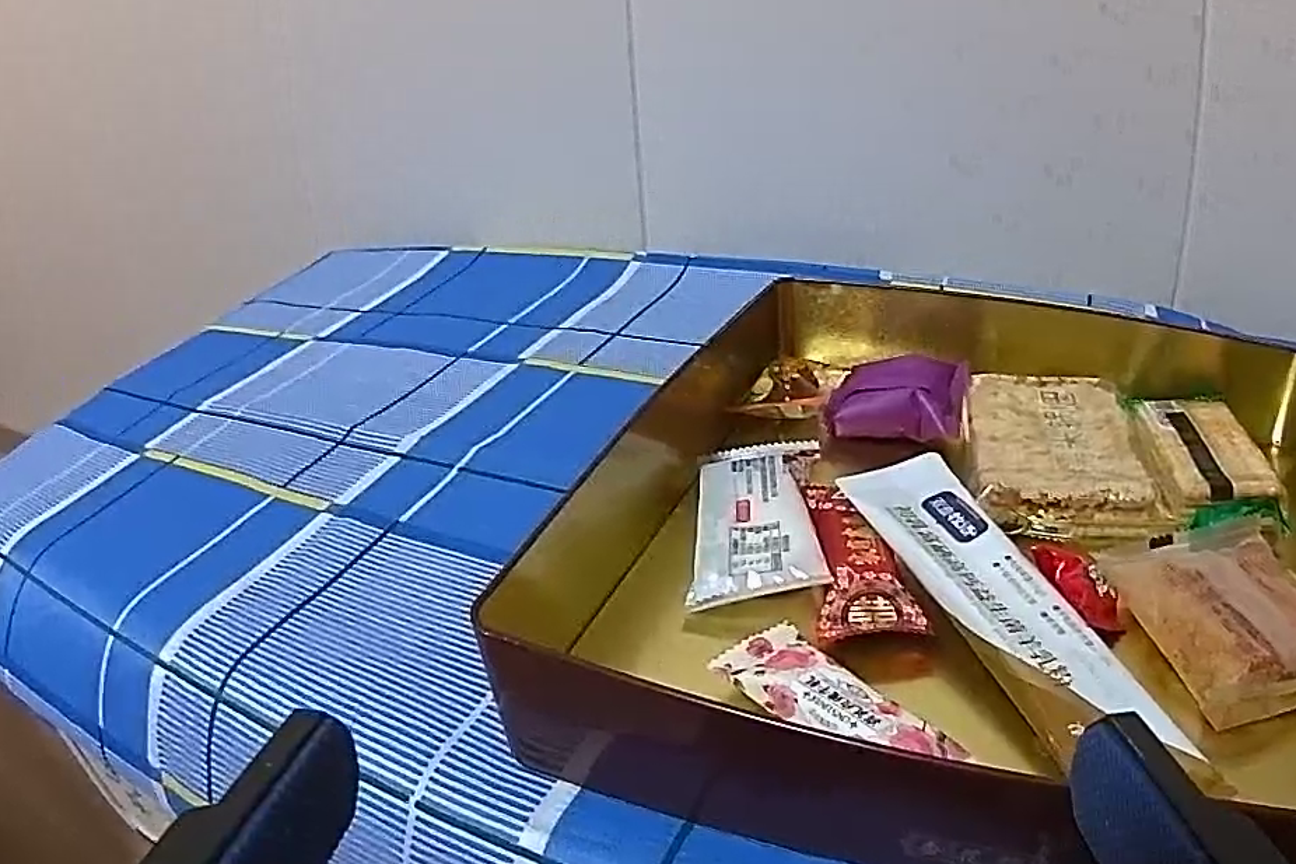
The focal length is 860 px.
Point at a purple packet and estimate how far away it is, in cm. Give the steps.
Position in the image: (895, 394)
Edge pixels: (832, 394), (964, 401)
Size in the image = √((964 - 832)² + (401 - 394)²) = 132 px
Actual size ≈ 5.8 cm
Depth = focal length × actual size / size in the image = 860 × 5.8 / 132 = 37.8 cm
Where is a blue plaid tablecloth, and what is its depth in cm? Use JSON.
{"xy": [272, 492], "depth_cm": 37.2}
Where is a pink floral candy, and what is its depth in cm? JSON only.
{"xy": [832, 695], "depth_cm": 23.2}
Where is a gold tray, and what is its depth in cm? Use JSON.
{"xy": [608, 520], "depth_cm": 29.1}
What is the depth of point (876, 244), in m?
0.580
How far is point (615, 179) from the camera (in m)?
0.627
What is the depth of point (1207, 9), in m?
0.421
